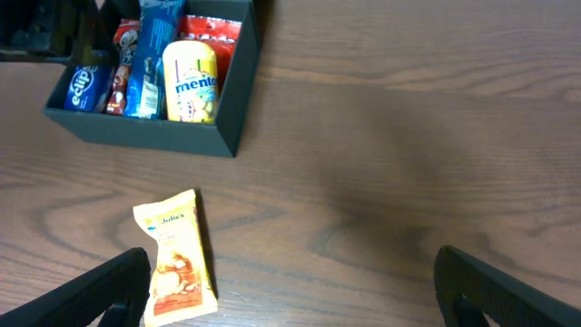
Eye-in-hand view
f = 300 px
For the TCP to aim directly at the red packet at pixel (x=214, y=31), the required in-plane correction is 0.098m to the left and 0.068m up.
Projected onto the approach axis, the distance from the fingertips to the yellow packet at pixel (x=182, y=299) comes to 0.127m.
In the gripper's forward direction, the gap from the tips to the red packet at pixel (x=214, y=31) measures 0.346m.
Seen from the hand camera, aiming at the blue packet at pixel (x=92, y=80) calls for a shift up.
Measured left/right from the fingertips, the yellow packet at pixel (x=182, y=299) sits 0.101m to the left.
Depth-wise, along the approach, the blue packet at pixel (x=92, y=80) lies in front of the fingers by 0.263m.
